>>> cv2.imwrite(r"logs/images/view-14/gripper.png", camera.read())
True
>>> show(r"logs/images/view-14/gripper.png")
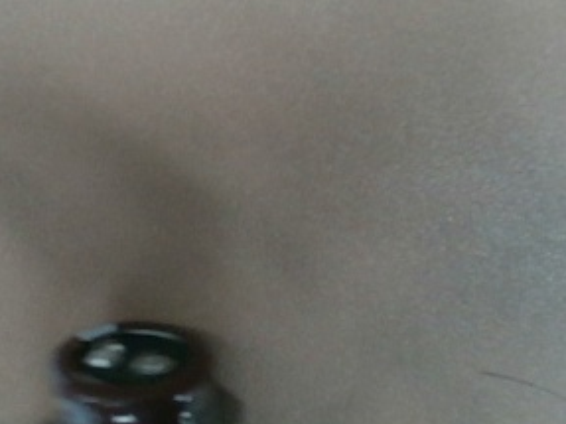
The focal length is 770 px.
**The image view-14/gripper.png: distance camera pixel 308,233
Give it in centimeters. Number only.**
15.1

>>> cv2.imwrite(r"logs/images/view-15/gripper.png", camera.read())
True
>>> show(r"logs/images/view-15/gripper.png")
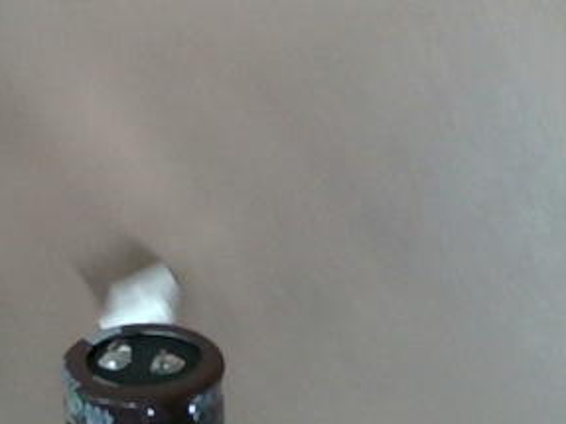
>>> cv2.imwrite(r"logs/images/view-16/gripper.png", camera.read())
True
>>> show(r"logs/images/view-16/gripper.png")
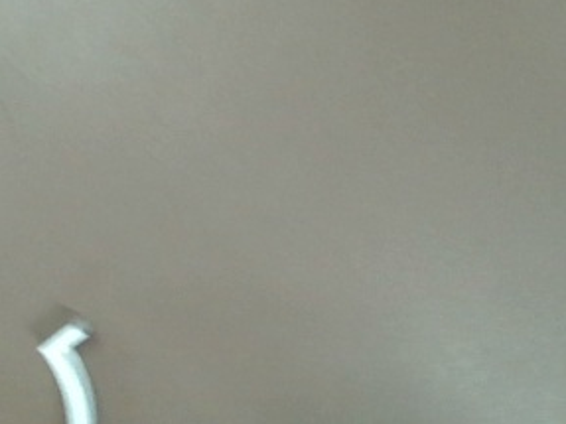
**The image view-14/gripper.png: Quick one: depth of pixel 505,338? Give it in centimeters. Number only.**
16.3

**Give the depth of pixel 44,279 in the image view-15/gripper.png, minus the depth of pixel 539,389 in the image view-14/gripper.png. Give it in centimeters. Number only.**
12.1

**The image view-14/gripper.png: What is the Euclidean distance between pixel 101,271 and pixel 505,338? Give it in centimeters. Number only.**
8.4

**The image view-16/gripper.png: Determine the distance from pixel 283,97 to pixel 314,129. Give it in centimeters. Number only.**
2.8

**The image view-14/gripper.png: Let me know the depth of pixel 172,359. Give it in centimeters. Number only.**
14.2

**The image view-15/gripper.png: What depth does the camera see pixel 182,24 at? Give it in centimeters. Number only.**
25.2

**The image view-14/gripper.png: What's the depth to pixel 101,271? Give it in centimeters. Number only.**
14.8

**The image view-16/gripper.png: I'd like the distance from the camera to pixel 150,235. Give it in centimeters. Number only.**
47.4

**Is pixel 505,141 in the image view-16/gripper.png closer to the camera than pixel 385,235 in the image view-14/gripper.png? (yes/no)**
No

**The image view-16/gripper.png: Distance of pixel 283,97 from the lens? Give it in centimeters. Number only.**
47.7

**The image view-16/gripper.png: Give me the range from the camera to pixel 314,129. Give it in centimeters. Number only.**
48.1

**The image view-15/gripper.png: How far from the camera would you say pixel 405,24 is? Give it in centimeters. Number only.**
25.8

